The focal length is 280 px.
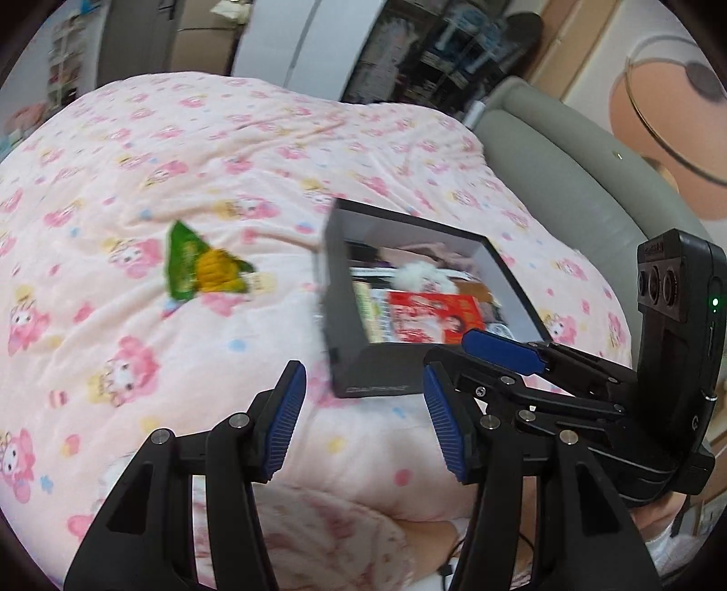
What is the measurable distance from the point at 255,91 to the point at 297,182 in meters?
0.580

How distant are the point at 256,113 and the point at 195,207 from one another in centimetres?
48.3

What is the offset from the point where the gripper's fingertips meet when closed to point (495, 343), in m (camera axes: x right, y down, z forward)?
(0.085, -0.005, 0.031)

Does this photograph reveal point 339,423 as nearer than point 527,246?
Yes

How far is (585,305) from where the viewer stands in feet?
1.468

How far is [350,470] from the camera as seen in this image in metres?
0.226

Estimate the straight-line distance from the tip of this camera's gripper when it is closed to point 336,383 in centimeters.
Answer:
15.8

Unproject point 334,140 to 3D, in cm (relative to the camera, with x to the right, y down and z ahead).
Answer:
(-7.7, -44.9, 71.1)

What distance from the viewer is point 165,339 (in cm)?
24.2

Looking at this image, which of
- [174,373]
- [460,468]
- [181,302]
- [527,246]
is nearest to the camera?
[460,468]

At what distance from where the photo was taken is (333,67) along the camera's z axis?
133.2cm

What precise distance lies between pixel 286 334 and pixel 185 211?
25.9 centimetres

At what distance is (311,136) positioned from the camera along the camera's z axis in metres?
0.674

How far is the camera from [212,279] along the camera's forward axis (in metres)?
0.312

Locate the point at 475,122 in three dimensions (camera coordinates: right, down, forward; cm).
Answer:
(57.9, -88.4, 112.4)

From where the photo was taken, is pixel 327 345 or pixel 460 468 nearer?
pixel 460 468

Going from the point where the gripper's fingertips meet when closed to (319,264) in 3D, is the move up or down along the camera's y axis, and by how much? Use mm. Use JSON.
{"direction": "up", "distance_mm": 80}

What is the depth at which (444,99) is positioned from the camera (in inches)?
63.58

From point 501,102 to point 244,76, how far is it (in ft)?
5.037

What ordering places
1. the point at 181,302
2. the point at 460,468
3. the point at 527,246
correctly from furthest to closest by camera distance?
the point at 527,246 → the point at 181,302 → the point at 460,468

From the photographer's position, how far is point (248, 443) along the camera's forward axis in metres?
0.069

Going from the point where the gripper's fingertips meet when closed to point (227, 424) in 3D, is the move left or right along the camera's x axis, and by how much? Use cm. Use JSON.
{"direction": "left", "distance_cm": 4.1}

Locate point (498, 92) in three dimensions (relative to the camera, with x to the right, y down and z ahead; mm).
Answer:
(696, -1038, 1004)

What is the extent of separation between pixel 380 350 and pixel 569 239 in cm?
85.5

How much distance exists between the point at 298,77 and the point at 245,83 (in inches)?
35.36

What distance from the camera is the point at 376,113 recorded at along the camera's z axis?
0.949 meters

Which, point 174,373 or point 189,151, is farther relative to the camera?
point 189,151
